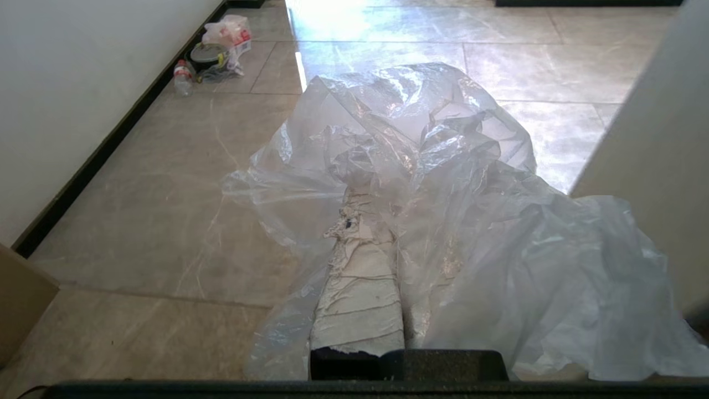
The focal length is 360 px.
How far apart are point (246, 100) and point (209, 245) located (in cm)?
64.1

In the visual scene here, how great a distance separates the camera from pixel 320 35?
1.644 meters

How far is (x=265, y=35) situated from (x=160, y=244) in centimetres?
115.7

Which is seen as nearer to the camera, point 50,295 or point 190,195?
point 50,295

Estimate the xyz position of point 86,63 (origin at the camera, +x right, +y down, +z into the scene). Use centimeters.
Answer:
(-81.6, -42.0, 107.7)

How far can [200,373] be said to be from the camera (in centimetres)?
72.1

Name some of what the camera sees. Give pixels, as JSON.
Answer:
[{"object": "trash bag", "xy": [443, 183]}]

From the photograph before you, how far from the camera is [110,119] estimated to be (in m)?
1.184

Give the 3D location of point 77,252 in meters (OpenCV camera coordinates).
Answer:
(-0.728, 0.131, 0.934)

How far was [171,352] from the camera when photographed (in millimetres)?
754

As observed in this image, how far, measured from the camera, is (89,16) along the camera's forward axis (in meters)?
1.080

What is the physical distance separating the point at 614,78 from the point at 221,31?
1.549 m

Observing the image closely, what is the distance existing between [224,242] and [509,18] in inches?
63.34

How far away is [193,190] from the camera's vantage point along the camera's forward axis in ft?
3.451

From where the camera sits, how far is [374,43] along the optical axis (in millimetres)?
1562

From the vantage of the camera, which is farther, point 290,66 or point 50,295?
point 290,66

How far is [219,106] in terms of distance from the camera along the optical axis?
1319mm

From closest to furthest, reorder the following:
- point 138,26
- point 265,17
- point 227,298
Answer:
point 227,298
point 138,26
point 265,17
